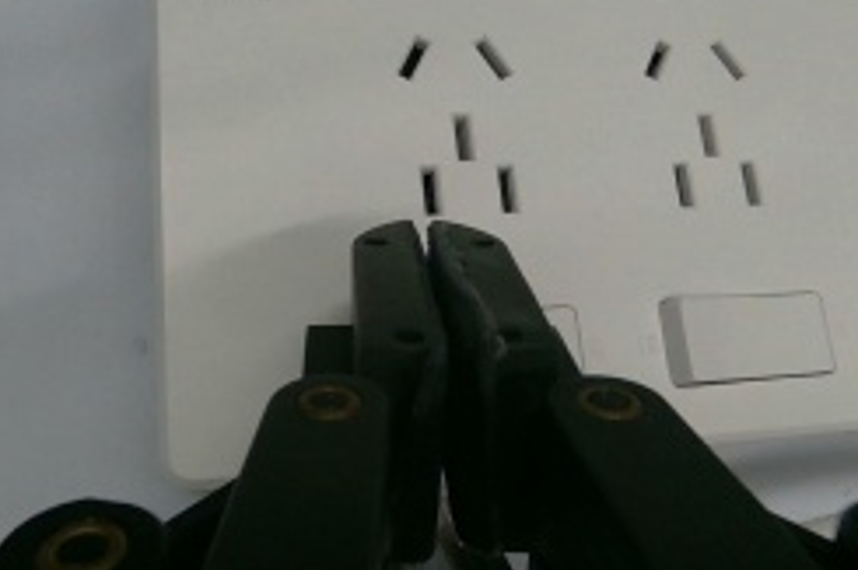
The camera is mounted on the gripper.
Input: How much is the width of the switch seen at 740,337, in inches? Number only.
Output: 0.5
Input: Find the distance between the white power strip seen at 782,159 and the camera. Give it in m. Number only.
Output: 0.132
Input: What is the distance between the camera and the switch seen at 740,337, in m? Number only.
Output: 0.121
